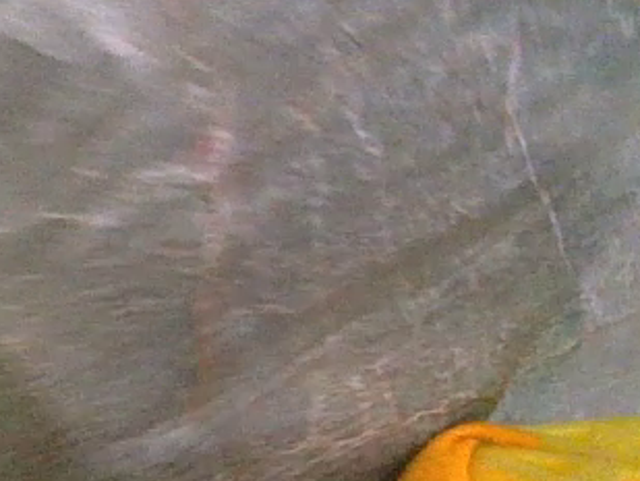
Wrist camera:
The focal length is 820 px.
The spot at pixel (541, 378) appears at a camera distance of 134 mm.
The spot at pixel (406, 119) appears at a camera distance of 92 mm.
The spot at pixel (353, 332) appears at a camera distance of 105 mm.
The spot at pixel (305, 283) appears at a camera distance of 96 mm.
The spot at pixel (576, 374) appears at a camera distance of 139 mm.
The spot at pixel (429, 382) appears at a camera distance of 119 mm.
